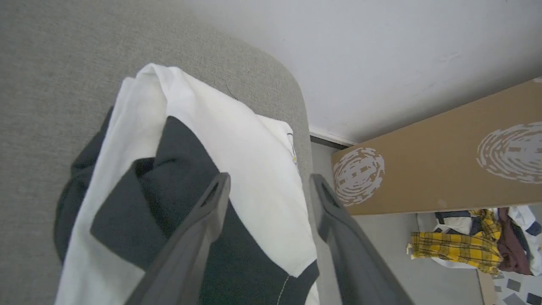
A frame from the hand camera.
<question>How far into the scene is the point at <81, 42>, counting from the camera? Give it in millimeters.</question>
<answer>approximately 164 mm</answer>
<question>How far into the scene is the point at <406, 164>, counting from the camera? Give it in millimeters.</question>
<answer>approximately 582 mm</answer>
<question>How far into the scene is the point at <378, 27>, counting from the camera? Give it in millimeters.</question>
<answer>approximately 354 mm</answer>
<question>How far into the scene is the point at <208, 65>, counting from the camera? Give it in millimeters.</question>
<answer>approximately 232 mm</answer>
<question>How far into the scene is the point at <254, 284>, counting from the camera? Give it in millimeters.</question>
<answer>approximately 140 mm</answer>
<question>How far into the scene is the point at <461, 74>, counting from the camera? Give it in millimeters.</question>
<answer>approximately 457 mm</answer>
